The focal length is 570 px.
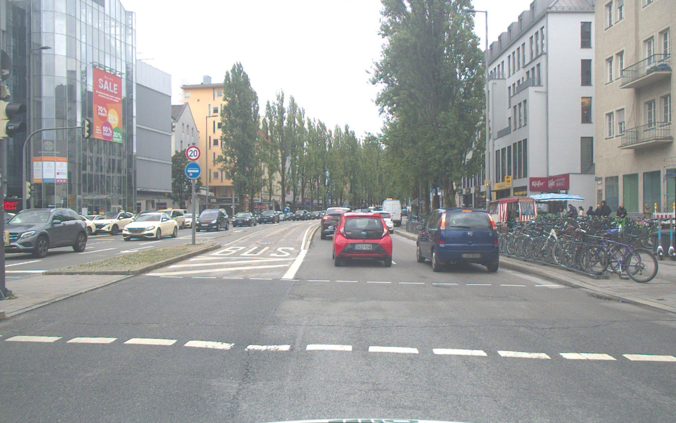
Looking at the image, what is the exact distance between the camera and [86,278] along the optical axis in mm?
12982

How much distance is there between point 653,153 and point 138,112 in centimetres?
6116

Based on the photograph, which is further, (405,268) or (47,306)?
(405,268)

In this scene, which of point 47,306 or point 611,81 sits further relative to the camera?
point 611,81

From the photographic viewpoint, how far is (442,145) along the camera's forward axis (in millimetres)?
49579

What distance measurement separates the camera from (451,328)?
7505 millimetres

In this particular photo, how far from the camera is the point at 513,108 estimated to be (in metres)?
58.3

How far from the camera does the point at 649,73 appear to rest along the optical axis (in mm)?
35008

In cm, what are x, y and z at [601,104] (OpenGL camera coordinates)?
(1966, 751, -4329)

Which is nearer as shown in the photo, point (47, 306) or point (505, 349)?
point (505, 349)

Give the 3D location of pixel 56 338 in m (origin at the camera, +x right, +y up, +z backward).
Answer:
(-3.52, -1.53, -6.96)

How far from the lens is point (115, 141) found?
6024 centimetres

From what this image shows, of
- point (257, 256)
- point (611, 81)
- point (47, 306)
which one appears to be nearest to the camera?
point (47, 306)

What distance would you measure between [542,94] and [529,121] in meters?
2.60

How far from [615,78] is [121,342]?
4236cm

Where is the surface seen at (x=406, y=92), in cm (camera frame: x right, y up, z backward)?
(570, 994, -5120)

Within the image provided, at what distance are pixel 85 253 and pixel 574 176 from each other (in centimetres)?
4016

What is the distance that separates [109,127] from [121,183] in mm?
8308

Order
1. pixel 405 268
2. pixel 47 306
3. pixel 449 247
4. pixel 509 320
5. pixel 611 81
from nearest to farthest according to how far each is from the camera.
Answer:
pixel 509 320 < pixel 47 306 < pixel 449 247 < pixel 405 268 < pixel 611 81

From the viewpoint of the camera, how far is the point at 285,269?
14887 mm

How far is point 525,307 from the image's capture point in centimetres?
917

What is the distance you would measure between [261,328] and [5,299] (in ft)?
16.0

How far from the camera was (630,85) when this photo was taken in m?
38.0
